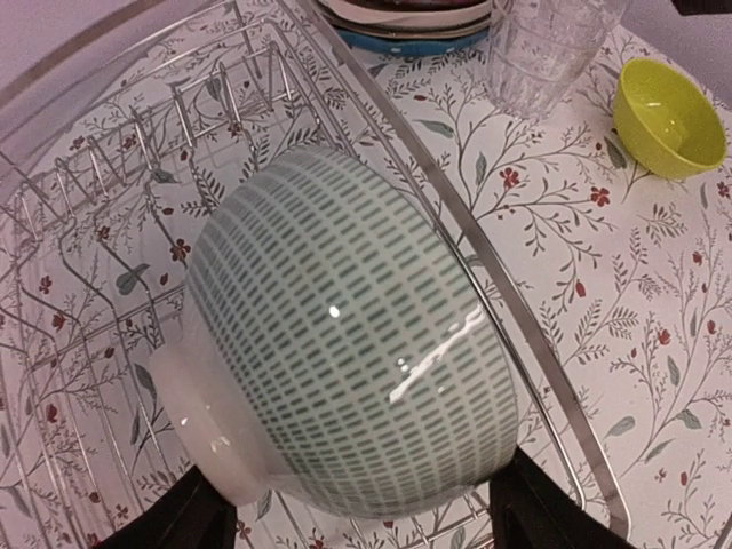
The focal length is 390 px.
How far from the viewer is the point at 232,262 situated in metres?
0.071

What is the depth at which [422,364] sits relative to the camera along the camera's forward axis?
2.44 inches

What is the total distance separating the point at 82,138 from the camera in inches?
12.00

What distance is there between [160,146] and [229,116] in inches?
2.57

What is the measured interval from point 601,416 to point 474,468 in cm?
20.0

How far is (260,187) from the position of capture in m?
0.078

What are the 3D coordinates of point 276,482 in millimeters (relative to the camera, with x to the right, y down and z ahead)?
(-18, 44, 71)

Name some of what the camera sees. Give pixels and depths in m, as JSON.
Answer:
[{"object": "pale bowl", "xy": [344, 344], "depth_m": 0.062}]

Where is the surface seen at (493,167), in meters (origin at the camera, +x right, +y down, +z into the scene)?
(0.095, -0.074, 0.267)

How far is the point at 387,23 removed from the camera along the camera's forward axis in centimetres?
26.5

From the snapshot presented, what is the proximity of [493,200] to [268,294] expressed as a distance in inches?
8.92

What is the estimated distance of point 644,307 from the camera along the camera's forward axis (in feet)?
0.749

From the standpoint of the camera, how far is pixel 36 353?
23.9cm

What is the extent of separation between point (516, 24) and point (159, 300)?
12.09 inches

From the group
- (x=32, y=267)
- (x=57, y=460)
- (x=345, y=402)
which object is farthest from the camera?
(x=32, y=267)

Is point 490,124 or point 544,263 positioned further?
point 490,124

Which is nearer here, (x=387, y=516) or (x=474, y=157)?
(x=387, y=516)

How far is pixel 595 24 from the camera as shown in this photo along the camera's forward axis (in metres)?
0.203
